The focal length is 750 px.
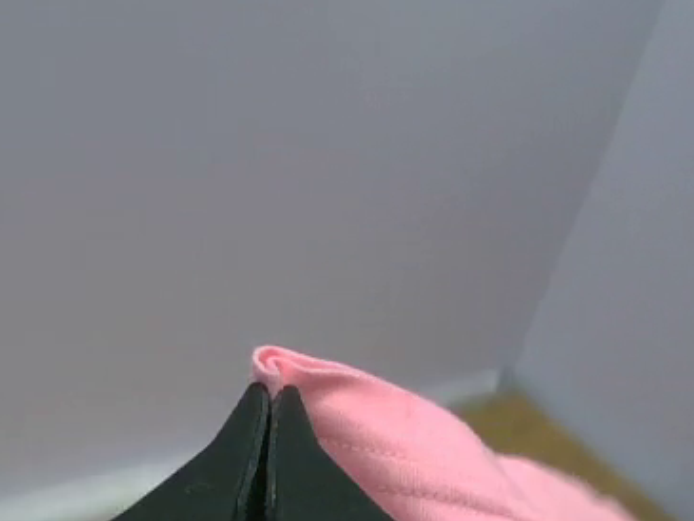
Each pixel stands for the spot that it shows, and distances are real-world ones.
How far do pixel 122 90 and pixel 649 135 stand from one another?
25.04 inches

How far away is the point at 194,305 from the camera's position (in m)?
0.677

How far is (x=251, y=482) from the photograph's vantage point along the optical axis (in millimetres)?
96

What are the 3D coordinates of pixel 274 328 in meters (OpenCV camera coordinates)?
(-0.075, 0.070, 0.756)

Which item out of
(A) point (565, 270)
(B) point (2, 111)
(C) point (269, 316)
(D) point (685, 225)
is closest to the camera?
(B) point (2, 111)

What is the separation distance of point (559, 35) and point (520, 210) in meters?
0.208

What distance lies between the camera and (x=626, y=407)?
3.131ft

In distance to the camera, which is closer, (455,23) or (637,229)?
(455,23)

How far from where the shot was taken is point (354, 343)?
849 mm

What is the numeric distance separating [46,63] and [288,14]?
18.9 cm

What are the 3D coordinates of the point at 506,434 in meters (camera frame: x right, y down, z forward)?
(0.204, 0.224, 0.952)

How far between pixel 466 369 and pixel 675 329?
26.9 centimetres

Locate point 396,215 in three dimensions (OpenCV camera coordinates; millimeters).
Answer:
(50, -45, 780)

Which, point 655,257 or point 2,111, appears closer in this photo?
point 2,111

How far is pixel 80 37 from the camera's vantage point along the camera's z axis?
1.627 feet

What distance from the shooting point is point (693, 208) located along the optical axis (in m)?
0.869

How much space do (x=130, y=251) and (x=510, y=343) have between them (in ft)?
2.050

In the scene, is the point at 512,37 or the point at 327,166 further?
the point at 512,37

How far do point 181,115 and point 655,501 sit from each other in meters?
0.723

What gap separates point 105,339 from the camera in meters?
0.635

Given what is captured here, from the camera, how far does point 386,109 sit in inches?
27.39

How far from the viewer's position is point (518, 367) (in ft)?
3.582

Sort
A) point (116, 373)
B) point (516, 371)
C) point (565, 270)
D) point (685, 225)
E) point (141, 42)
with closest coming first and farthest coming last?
1. point (141, 42)
2. point (116, 373)
3. point (685, 225)
4. point (565, 270)
5. point (516, 371)
